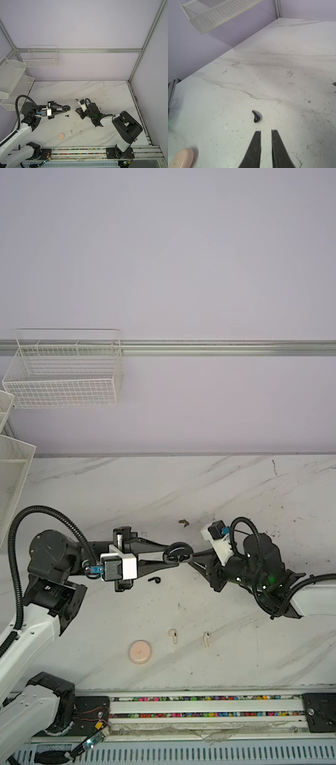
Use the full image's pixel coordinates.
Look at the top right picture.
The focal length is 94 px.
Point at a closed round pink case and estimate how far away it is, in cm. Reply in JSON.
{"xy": [181, 157], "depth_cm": 19.9}
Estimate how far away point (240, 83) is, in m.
0.323
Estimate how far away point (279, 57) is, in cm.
34.8
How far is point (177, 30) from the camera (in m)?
0.432
